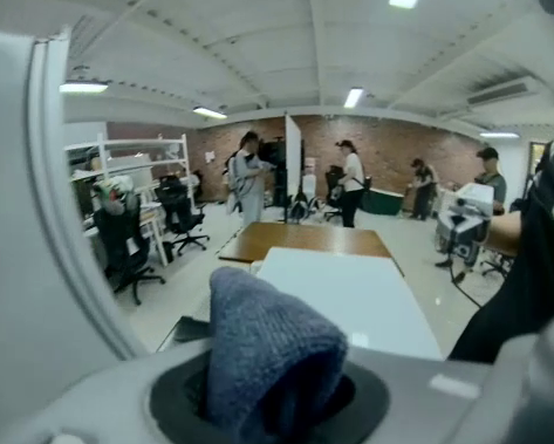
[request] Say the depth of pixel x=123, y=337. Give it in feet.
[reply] 0.7
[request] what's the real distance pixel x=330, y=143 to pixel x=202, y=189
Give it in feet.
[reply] 12.8
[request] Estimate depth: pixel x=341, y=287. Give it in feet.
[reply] 1.0
